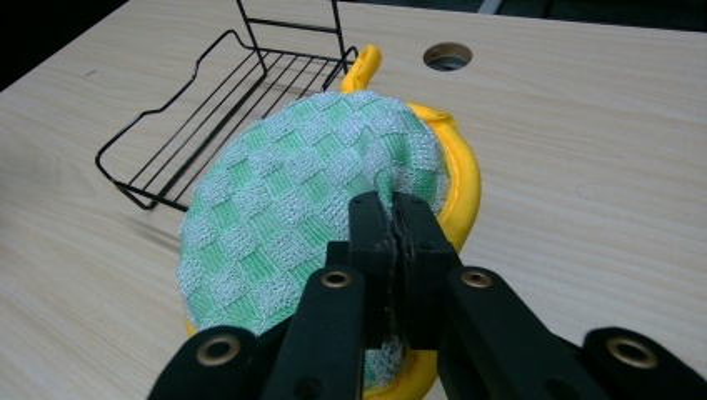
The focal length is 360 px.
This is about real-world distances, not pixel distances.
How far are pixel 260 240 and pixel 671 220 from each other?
26.7cm

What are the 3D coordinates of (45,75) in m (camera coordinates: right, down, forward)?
(-0.420, -0.172, 0.493)

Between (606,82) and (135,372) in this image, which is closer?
(135,372)

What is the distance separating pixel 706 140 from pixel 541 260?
0.164 metres

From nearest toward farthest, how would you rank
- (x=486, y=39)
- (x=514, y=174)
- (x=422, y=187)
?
(x=422, y=187) → (x=514, y=174) → (x=486, y=39)

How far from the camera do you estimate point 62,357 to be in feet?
0.831

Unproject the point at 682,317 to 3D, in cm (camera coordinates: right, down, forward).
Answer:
(18.7, 6.6, 20.4)

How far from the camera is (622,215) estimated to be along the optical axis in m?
0.244

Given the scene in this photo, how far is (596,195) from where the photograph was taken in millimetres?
255

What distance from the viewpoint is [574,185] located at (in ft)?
0.861

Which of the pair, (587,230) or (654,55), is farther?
(654,55)

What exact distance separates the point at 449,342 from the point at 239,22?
1.712 feet

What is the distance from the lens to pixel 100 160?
1.210 feet

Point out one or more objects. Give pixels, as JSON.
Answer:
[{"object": "wire rack", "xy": [225, 100]}]

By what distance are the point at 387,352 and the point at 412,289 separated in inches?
0.93

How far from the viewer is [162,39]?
496mm

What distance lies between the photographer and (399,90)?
1.159 feet

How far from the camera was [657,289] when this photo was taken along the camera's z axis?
0.703ft
